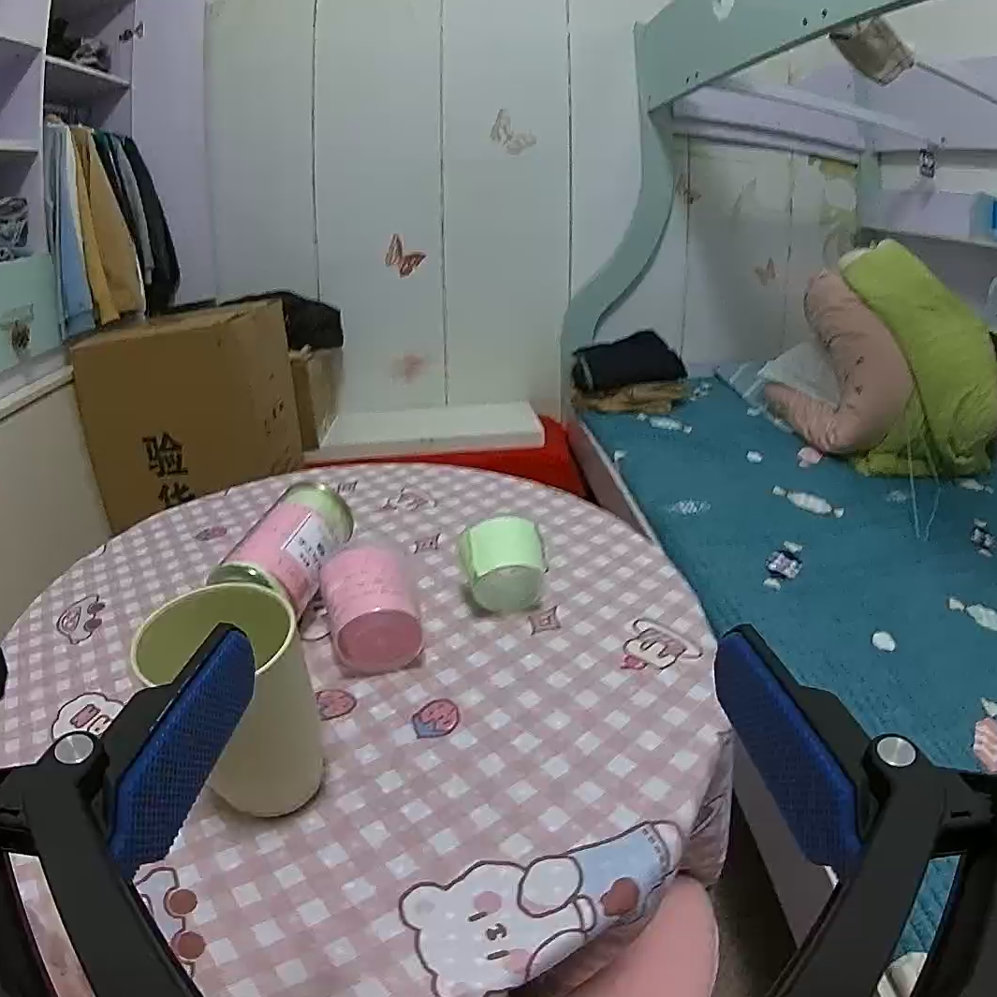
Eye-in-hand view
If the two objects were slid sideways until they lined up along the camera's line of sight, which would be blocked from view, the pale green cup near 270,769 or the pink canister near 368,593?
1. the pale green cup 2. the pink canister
2
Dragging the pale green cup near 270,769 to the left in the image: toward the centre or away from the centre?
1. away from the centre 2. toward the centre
1
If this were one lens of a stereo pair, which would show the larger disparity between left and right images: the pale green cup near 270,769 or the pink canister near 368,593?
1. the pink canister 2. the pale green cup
2
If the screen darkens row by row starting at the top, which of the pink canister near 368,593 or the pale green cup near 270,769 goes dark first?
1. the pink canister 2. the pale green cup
1
